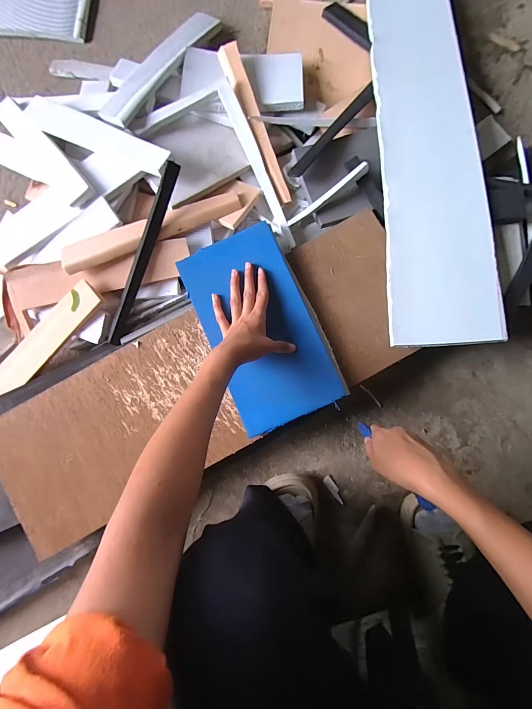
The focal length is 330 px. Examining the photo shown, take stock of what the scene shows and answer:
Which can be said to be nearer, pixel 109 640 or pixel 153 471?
pixel 109 640

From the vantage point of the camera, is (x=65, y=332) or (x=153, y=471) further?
(x=65, y=332)

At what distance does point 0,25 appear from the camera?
0.617 m

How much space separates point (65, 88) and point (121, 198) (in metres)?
0.304

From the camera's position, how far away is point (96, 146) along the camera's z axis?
53.5 centimetres

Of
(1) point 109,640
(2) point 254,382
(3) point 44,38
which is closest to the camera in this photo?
(1) point 109,640

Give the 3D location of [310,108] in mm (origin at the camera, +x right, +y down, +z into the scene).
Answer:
(76, -416, 558)

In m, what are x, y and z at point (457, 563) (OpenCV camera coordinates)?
(0.263, 0.287, 0.461)

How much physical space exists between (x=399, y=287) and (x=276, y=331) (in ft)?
0.602

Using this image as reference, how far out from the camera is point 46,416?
0.512 m

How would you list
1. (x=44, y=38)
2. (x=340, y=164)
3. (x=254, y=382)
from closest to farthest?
(x=254, y=382) < (x=340, y=164) < (x=44, y=38)

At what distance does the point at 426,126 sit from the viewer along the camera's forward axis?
1.651 ft

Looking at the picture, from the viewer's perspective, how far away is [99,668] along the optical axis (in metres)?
0.158

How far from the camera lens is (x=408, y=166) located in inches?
19.37

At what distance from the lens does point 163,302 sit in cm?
54.7

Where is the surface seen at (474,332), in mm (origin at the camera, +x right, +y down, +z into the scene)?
(280, -30, 448)

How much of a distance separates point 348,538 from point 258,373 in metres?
0.314

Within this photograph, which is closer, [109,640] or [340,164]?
[109,640]

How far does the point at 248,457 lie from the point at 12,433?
368 mm

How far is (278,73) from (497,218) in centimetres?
42.2

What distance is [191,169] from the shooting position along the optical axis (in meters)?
0.538

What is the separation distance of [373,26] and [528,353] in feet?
1.968

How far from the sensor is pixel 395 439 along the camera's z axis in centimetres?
38.7
